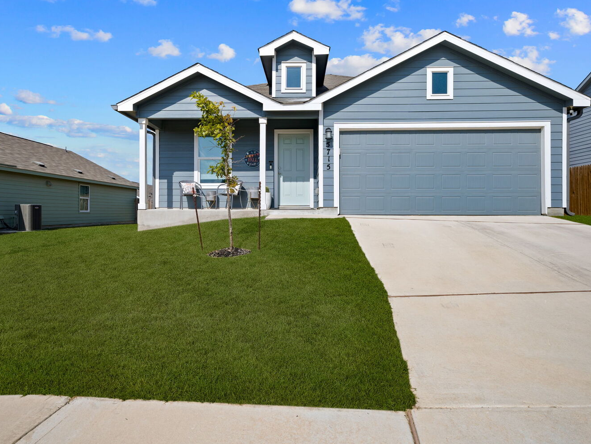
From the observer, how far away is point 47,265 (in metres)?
7.13

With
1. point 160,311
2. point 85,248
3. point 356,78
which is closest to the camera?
point 160,311

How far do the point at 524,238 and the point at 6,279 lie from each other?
30.3 feet

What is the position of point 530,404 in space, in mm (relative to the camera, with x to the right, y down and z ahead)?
(1657, 1284, 2908)

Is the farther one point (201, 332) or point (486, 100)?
point (486, 100)

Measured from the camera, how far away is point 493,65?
11.0 m

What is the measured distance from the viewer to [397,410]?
2831 millimetres

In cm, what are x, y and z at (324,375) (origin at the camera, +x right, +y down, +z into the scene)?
(23, 123, 326)

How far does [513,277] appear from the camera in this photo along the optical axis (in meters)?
5.85

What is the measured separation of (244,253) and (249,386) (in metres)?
4.19

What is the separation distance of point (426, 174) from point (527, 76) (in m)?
3.62

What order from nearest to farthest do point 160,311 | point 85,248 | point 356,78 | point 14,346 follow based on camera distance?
point 14,346 → point 160,311 → point 85,248 → point 356,78

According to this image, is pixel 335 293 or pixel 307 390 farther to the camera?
pixel 335 293

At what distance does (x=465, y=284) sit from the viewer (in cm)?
561

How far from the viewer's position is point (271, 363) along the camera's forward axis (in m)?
3.44

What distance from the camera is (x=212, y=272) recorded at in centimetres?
618

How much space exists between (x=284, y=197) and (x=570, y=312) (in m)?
8.92

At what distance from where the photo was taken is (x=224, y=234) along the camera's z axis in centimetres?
868

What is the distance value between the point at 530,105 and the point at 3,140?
20.7 meters

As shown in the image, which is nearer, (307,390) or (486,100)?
(307,390)

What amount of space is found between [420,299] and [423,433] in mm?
2649

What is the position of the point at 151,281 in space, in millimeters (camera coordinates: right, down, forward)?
(-2089, 868, 5828)

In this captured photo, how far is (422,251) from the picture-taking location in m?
7.17
